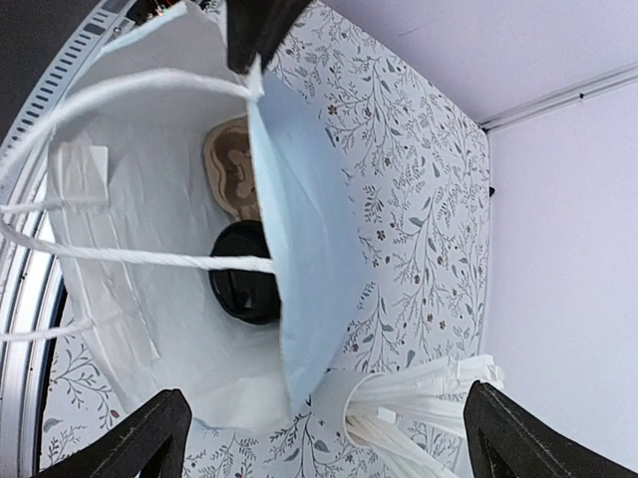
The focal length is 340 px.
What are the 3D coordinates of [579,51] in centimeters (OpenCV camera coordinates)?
(55.4, -39.8, 50.3)

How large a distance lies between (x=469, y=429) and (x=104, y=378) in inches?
13.56

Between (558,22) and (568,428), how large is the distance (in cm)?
77.1

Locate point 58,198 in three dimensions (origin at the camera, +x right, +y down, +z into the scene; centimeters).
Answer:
(-16.1, -2.3, 16.4)

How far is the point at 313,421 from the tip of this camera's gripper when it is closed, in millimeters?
368

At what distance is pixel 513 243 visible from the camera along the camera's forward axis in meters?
0.67

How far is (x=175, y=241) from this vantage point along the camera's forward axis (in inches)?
11.22

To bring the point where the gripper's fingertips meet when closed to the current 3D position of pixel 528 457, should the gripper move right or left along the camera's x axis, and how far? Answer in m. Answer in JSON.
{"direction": "right", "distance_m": 0.046}

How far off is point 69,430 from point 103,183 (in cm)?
26.8

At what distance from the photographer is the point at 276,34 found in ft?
0.39

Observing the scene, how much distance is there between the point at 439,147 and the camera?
2.106ft

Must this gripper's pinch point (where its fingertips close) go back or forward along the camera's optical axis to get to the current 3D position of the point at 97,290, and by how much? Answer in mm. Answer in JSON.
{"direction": "forward", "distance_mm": 86}

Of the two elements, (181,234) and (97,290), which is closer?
(97,290)

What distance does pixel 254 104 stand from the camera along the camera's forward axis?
12.5cm

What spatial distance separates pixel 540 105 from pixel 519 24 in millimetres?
242

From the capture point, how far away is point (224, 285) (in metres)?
0.30

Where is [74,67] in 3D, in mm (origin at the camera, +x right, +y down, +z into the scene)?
(-294, -202, 296)

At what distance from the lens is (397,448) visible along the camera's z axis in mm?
285

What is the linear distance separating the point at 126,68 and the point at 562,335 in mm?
731

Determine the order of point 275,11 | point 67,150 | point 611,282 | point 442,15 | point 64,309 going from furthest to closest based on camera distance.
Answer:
point 442,15, point 611,282, point 64,309, point 67,150, point 275,11

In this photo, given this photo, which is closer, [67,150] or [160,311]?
[67,150]

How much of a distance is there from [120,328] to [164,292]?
0.189 ft

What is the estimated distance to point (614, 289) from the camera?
0.45 metres

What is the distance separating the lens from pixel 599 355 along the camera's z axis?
1.430 ft

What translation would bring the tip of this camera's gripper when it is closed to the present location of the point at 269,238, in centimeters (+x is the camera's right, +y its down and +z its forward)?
(-2.1, -5.2, 3.5)

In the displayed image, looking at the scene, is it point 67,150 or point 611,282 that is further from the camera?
point 611,282

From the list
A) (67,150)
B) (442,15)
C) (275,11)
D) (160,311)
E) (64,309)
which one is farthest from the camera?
(442,15)
